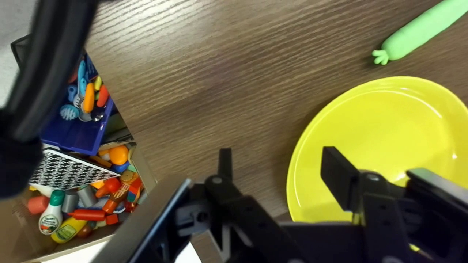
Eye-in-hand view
Give me the width of the ranch dressing bottle, please. Answer in mm. A rough figure will do.

approx. 51 millimeters

Taking depth into account, what's the distance between the ranch dressing bottle @ column 51, row 218 and the checkered board @ column 64, row 172, in mm? A rough figure will do.

approx. 223 millimeters

Please tell me whether the checkered board or the ranch dressing bottle is farther from the camera.

the ranch dressing bottle

How long is the ranch dressing bottle, as best you can tell, in mm? A rough figure will do.

approx. 147 millimeters

